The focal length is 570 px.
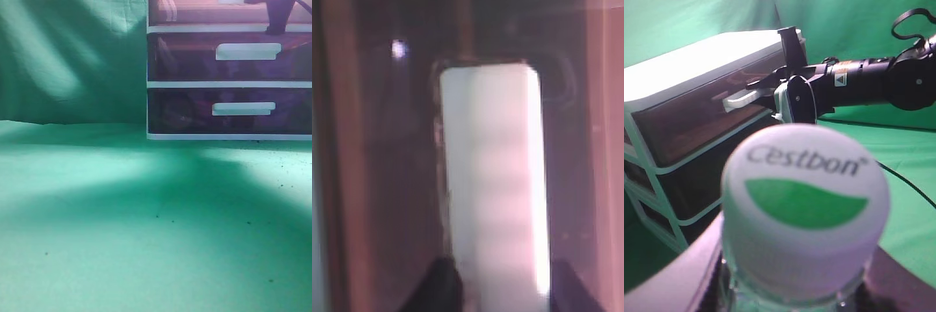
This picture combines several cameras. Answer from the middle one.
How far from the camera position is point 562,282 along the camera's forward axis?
10.3 cm

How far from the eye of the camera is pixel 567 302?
9.6 centimetres

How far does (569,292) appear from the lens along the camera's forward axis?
0.099 meters

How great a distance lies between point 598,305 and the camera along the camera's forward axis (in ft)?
0.311

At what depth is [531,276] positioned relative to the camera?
92 mm
